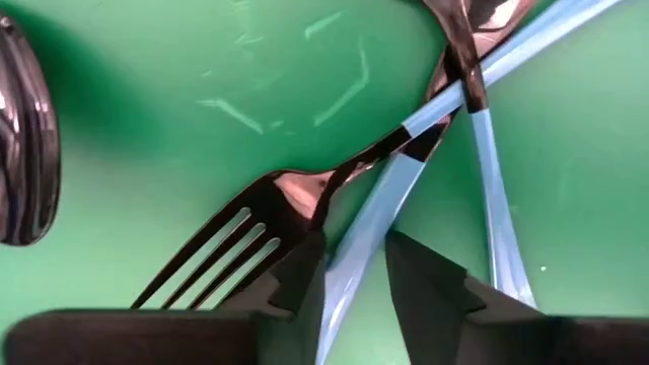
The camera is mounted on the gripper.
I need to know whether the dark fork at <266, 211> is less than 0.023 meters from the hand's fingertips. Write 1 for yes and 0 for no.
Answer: 0
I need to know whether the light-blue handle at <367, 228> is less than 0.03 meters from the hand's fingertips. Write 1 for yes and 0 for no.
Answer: 1
